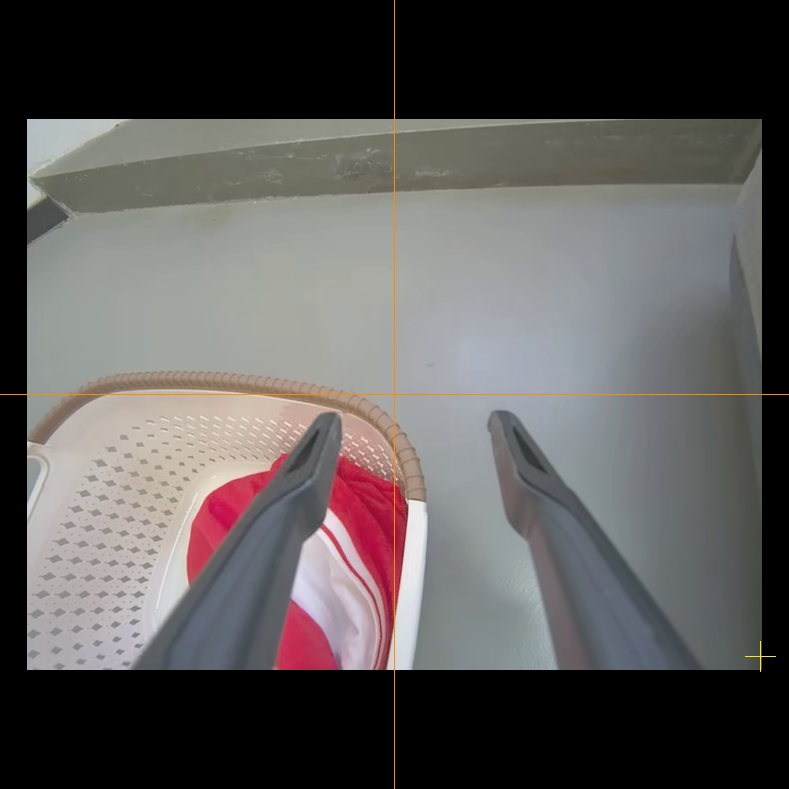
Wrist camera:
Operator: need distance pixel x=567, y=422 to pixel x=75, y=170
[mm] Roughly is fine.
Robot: About 873 millimeters.
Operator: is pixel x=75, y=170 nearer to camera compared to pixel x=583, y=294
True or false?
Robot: False.
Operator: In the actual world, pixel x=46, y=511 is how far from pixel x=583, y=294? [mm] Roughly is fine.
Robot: About 549 millimeters.
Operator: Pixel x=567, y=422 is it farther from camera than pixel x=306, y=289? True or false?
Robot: False.
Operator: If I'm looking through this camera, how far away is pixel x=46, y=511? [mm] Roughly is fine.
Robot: About 275 millimeters.
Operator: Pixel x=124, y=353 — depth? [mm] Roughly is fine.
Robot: About 573 millimeters.
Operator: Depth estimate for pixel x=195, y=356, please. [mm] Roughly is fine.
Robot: About 536 millimeters.
